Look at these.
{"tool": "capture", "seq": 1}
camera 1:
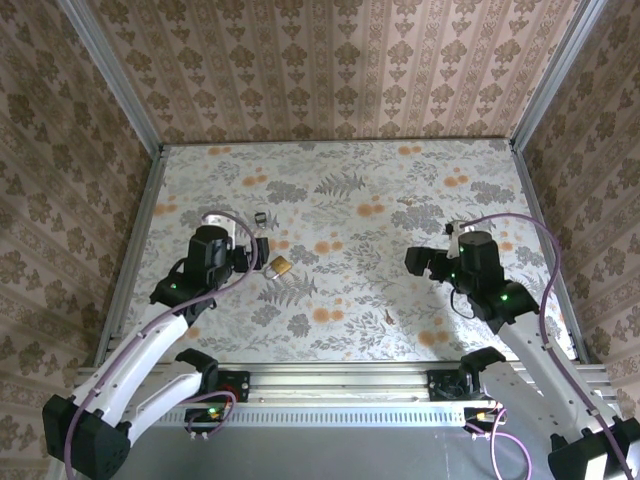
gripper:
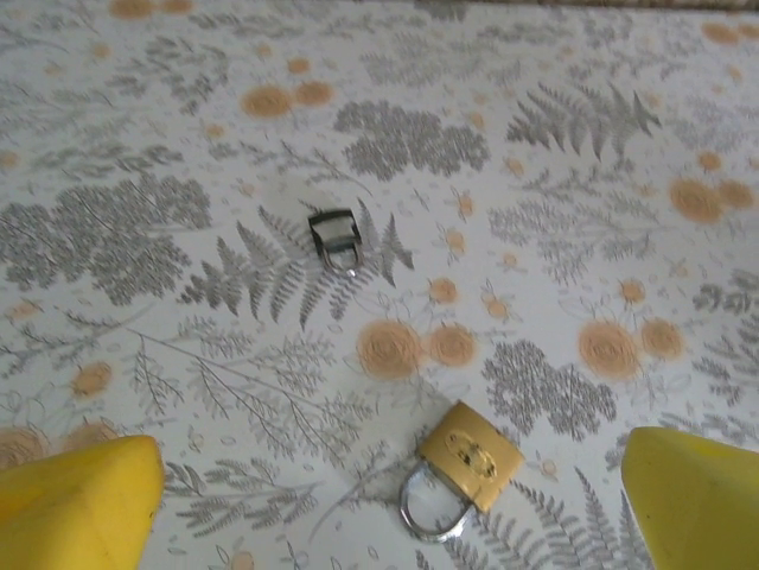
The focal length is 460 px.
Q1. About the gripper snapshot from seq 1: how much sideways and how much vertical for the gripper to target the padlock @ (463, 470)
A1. Right by 0.040 m; down by 0.123 m.

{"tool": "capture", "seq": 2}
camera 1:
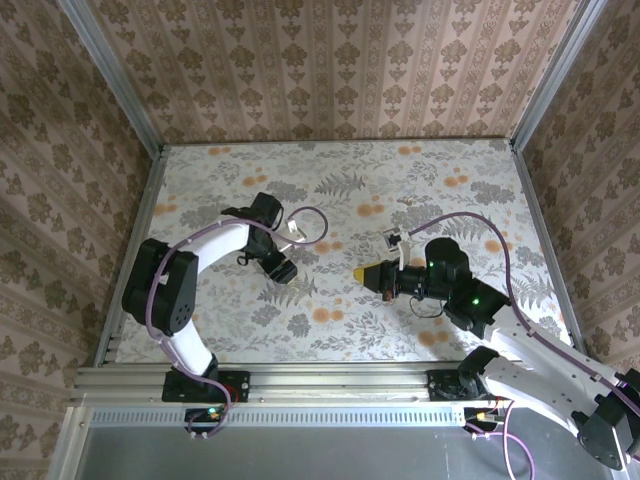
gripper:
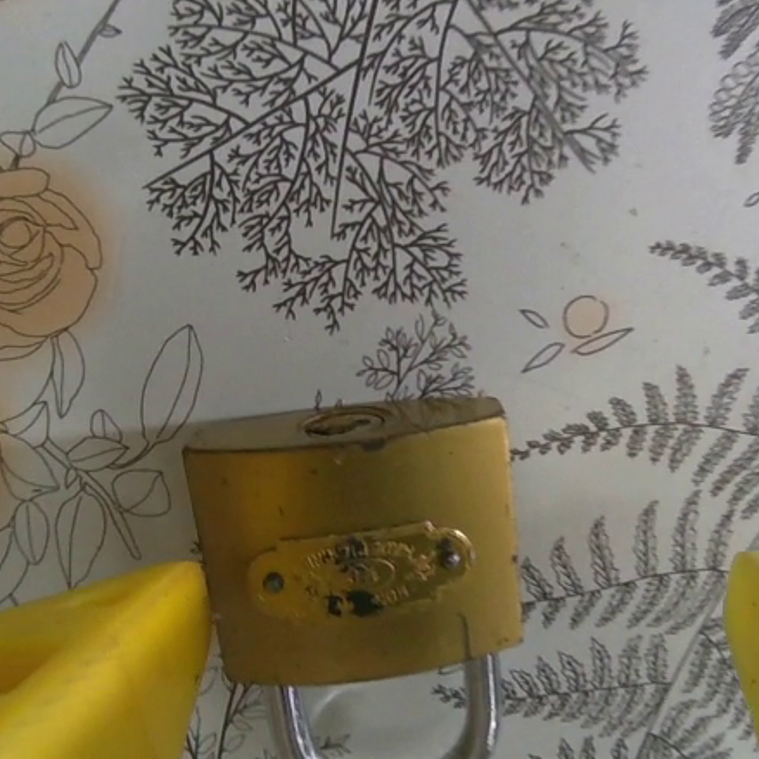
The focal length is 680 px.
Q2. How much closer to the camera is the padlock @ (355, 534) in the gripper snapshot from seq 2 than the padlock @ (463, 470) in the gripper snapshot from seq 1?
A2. 0.148 m.

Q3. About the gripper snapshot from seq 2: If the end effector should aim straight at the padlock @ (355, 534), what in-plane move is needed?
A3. Left by 0.016 m; up by 0.005 m.

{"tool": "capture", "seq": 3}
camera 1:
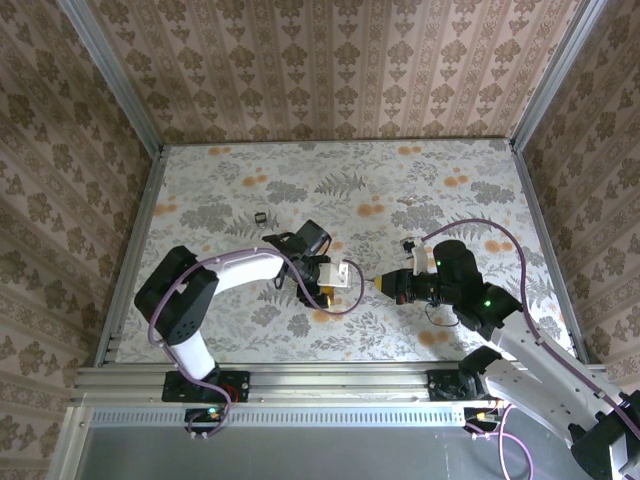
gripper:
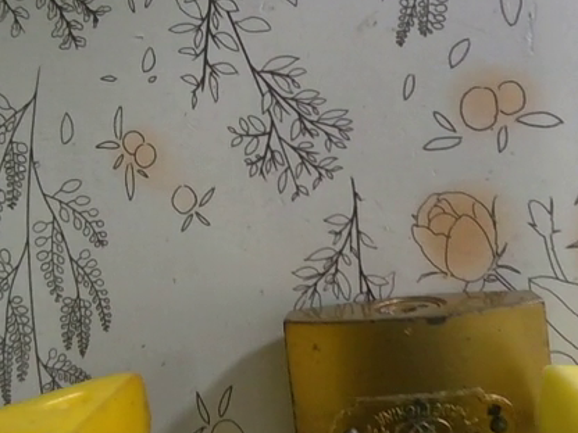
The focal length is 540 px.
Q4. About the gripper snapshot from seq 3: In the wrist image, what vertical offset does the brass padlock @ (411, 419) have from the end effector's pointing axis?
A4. Down by 0.003 m.

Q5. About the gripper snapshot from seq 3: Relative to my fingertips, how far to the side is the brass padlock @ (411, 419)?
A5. Right by 0.012 m.

